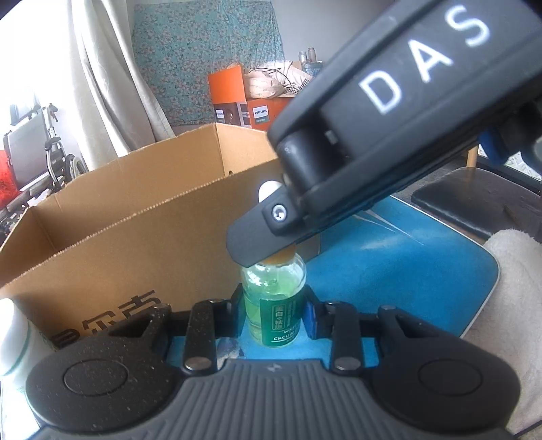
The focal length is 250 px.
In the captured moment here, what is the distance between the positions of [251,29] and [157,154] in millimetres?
2056

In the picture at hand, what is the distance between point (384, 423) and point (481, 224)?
435mm

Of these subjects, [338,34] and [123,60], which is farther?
[338,34]

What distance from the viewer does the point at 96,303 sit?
15.1 centimetres

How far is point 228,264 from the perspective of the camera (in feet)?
0.679

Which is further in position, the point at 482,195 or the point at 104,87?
the point at 104,87

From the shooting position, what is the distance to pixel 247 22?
157.6cm

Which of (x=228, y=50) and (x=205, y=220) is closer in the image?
(x=205, y=220)

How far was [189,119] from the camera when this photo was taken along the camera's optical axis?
5.748 ft

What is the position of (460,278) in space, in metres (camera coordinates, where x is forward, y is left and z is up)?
(0.193, -0.182, -0.045)

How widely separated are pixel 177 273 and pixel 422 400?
17.7cm

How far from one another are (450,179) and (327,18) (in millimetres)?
2492

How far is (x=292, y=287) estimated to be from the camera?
11.7 centimetres

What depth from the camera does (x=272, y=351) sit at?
17.0 cm

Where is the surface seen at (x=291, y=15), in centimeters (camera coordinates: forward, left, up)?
(170.2, -18.0, 200.1)

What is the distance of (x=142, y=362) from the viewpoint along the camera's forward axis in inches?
2.21

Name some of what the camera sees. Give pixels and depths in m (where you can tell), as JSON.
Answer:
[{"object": "towel", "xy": [507, 304]}, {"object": "cardboard box", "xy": [135, 237], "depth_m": 0.151}, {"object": "small green dropper bottle", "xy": [274, 304], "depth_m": 0.117}]

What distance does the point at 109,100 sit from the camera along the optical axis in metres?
0.891
